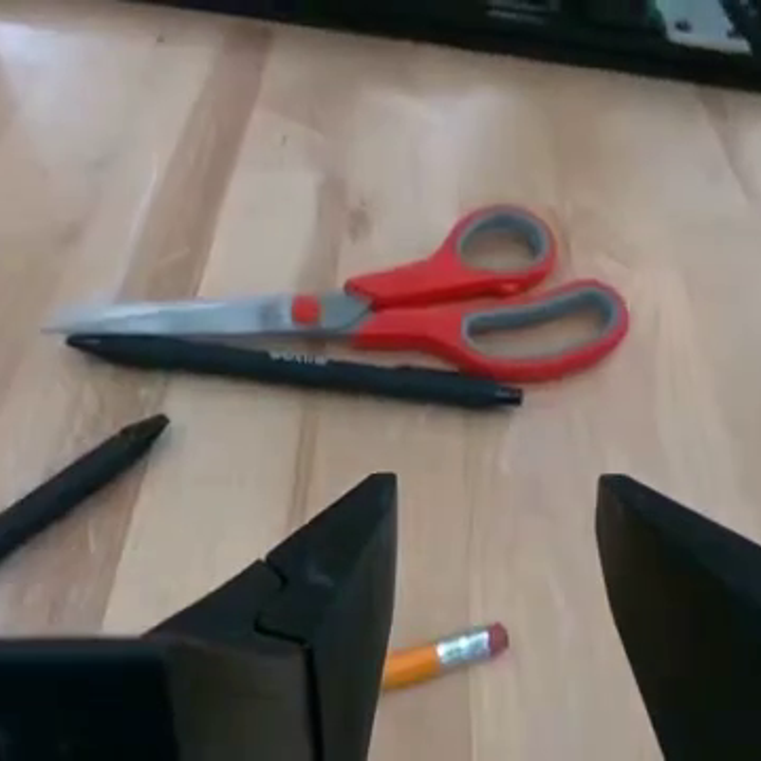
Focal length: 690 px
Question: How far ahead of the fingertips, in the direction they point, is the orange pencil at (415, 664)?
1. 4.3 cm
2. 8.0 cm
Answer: 1.

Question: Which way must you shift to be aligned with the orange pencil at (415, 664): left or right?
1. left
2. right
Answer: 1.

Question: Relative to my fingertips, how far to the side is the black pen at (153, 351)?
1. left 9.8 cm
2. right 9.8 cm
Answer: 1.

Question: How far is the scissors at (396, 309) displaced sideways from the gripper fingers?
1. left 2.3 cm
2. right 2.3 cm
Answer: 1.

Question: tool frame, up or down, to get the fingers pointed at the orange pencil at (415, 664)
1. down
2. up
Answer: 1.

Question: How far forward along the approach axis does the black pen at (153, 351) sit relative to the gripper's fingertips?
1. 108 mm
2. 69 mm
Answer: 1.

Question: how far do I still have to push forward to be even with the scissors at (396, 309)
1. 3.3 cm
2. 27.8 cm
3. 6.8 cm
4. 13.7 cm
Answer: 4.

